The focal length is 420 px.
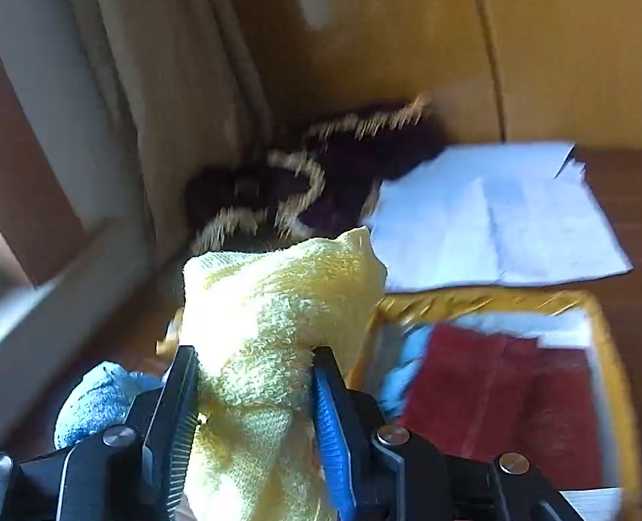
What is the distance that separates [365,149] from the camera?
22.45 inches

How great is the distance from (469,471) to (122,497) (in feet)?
0.226

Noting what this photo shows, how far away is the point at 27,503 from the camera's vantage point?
53mm

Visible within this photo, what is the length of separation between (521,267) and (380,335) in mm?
176

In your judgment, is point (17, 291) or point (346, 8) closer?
point (17, 291)

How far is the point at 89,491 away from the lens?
53 millimetres

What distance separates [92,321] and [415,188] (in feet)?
1.522

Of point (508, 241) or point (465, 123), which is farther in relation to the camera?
point (465, 123)

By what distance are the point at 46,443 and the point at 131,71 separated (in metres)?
0.428

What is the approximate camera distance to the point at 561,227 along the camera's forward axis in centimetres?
41.0

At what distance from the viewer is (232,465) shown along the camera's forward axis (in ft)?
0.360

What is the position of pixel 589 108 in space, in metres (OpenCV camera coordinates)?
(0.429, -0.225, 0.515)

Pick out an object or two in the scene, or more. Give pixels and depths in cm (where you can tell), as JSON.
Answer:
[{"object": "red cloth", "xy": [497, 393], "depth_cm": 23.4}, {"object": "yellow-rimmed basket", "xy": [612, 359]}, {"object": "white cloth", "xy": [497, 218], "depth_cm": 45.0}, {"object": "yellow towel", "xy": [275, 326], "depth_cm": 12.7}]

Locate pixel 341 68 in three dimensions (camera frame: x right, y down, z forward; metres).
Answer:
(0.043, -0.312, 0.627)

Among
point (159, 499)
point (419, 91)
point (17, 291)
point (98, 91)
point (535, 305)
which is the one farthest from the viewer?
point (419, 91)

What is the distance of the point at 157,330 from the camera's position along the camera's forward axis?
43.8cm

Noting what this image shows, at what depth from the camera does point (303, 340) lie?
0.129 meters

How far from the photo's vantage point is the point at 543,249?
390 mm
